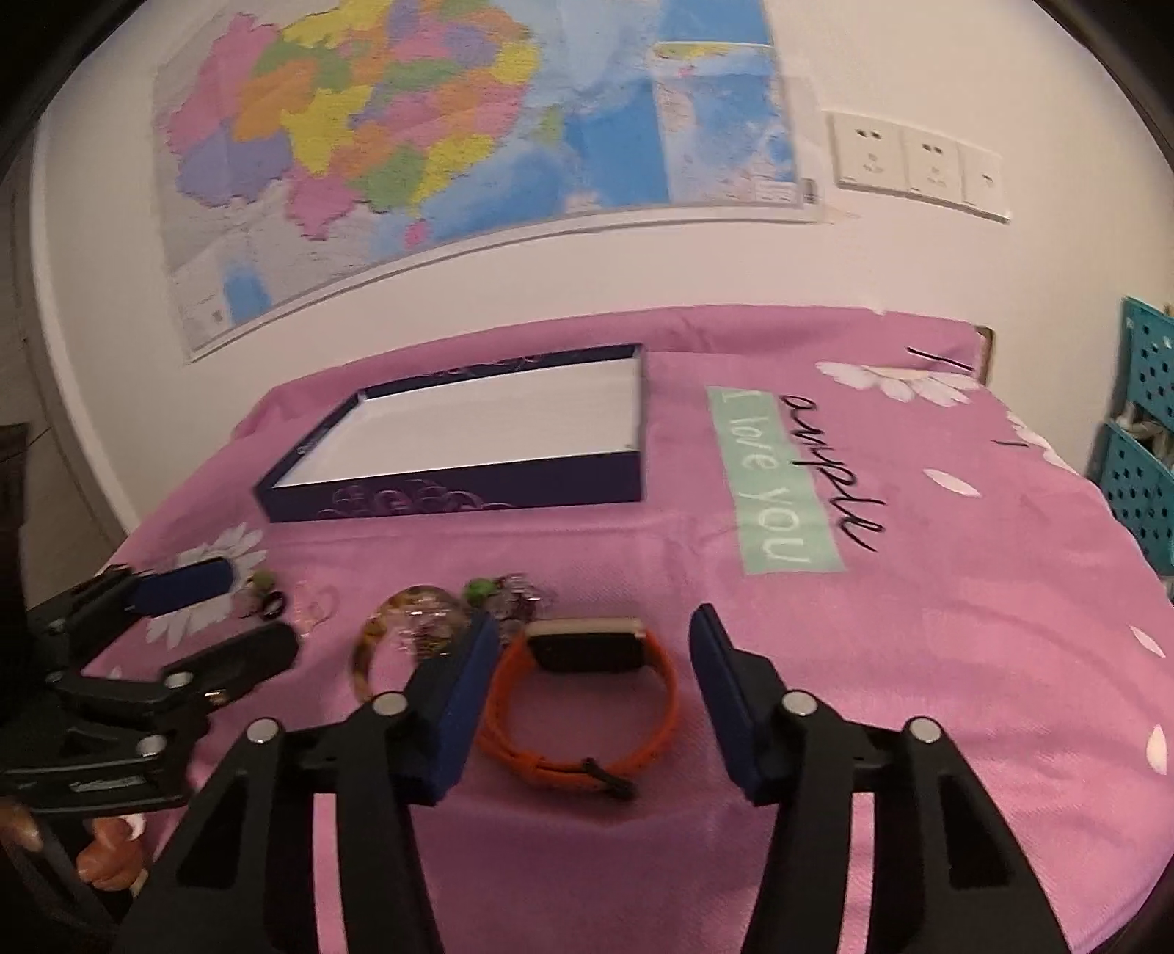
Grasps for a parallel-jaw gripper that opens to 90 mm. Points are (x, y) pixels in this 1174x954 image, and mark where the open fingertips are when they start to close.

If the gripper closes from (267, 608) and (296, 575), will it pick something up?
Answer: No

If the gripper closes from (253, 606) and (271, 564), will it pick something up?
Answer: Yes

